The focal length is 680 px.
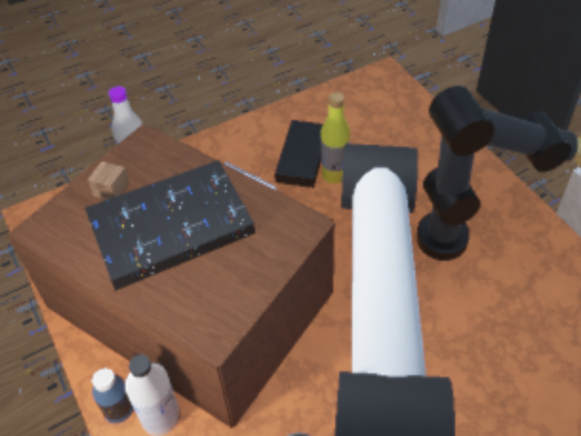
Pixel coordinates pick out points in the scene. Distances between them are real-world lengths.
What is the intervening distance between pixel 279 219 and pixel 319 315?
0.778ft

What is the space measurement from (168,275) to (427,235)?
52.8 centimetres

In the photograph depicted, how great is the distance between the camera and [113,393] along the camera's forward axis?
3.784 feet

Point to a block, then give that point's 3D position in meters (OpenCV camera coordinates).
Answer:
(109, 179), at (-0.297, -0.066, 1.193)

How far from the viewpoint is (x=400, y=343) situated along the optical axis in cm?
69.1

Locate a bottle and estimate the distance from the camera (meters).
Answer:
(334,139), 1.402 meters

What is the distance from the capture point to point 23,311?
246.6 centimetres

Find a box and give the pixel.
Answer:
[300, 155]

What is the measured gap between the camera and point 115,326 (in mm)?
1184

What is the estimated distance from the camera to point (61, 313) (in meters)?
1.325

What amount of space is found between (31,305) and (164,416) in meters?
1.476

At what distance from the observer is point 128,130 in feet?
4.676

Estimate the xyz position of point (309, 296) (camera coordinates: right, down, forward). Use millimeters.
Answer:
(36, 135, 1230)

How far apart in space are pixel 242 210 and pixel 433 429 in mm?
619

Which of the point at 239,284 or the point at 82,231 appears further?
the point at 82,231

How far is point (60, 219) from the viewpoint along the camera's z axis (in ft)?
3.940

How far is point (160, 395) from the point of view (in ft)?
3.632

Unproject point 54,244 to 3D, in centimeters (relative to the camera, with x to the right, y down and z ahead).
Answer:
(-37.2, 3.8, 117.1)
